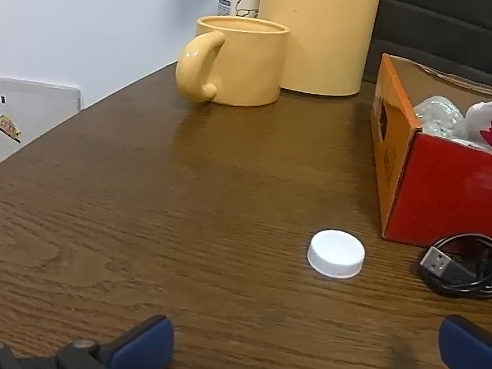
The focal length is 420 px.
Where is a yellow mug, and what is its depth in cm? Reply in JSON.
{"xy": [237, 67], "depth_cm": 37.4}
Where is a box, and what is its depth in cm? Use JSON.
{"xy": [478, 201], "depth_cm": 22.4}
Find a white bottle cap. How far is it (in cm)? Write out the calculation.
Pixel: (337, 253)
Edges: (308, 246), (363, 262)
Apparent size = sqrt((363 - 308)**2 + (262 - 246)**2) = 57 px
Real size ~ 3.0 cm
Depth = focal length * real size / apparent size = 420 * 3.0 / 57 = 22.1 cm
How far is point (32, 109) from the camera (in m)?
0.839
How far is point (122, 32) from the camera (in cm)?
72.5
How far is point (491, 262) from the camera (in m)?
0.219
